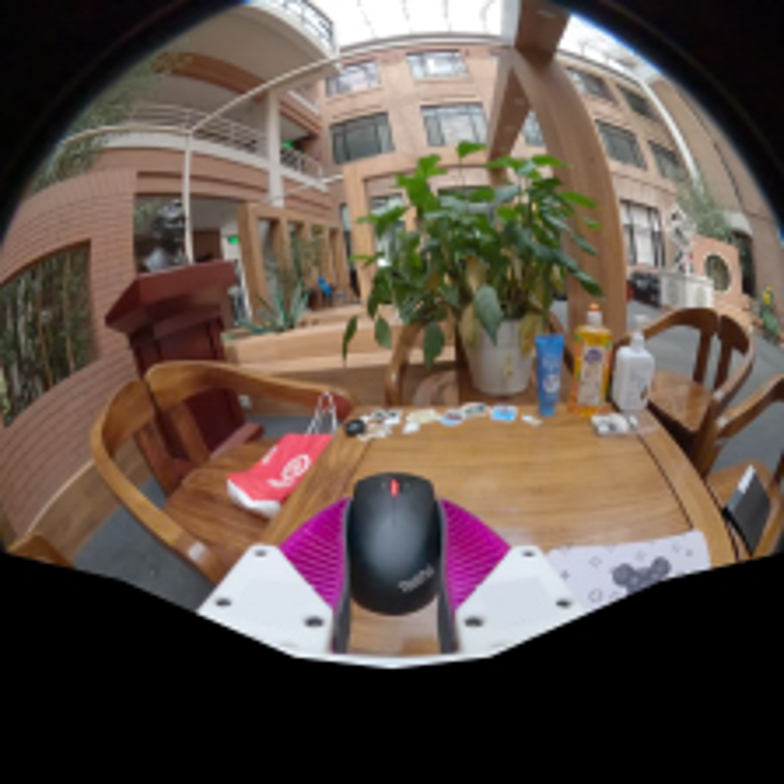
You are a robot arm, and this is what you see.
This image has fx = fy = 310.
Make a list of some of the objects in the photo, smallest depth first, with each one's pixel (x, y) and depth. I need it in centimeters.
orange soap bottle: [593, 344]; 48.0 cm
white pump bottle: [631, 386]; 48.4 cm
blue tube: [547, 348]; 51.9 cm
small sticker: [502, 414]; 60.2 cm
small sticker: [453, 418]; 61.4 cm
wooden chair: [197, 519]; 62.8 cm
small sticker: [470, 411]; 63.5 cm
red bag: [267, 484]; 67.5 cm
green potted plant: [491, 264]; 95.2 cm
wooden podium: [176, 313]; 119.3 cm
wooden chair: [442, 386]; 128.2 cm

